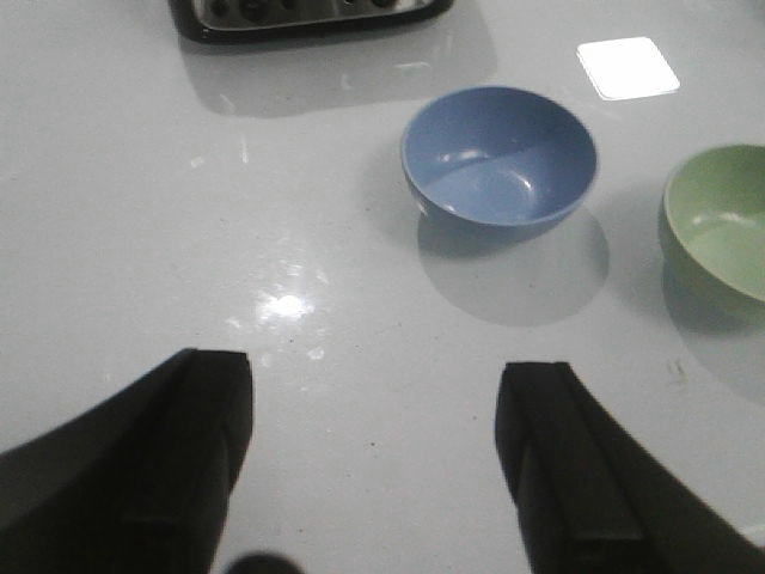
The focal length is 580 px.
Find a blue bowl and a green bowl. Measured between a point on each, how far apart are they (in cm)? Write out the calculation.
Blue bowl: pixel (501, 157), depth: about 46.1 cm
Green bowl: pixel (720, 233), depth: about 42.1 cm
Gap in the image plane: about 16.0 cm
Depth gap = 46.1 - 42.1 = 4.0 cm
Total distance = sqrt(gap in the image plane^2 + depth gap^2) = sqrt(16.0^2 + 4.0^2) = 16.5 cm
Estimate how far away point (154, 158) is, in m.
0.478
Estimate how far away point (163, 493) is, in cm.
7.9
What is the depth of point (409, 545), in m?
0.315
